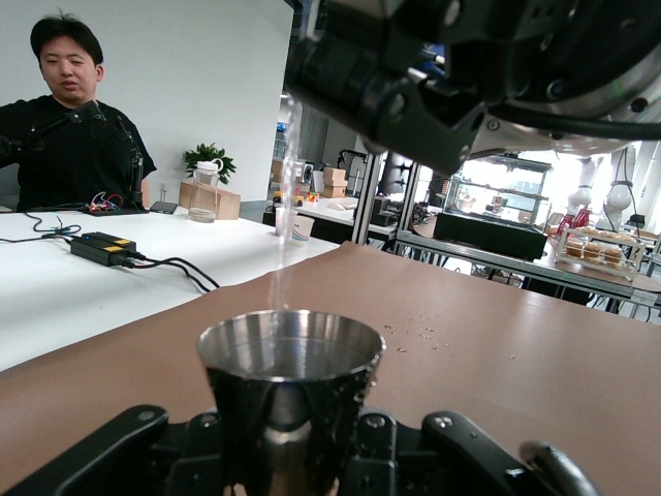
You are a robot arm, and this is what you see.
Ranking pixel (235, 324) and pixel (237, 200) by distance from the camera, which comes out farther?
pixel (237, 200)
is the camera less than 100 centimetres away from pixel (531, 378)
yes
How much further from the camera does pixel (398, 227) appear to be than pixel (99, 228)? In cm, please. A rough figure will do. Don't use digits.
ninety-eight centimetres
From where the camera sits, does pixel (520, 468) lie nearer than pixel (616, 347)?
yes
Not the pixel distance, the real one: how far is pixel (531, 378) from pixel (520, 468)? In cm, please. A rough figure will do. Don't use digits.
sixty-one centimetres
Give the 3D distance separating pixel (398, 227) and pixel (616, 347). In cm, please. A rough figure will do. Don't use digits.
one hundred twenty-three centimetres
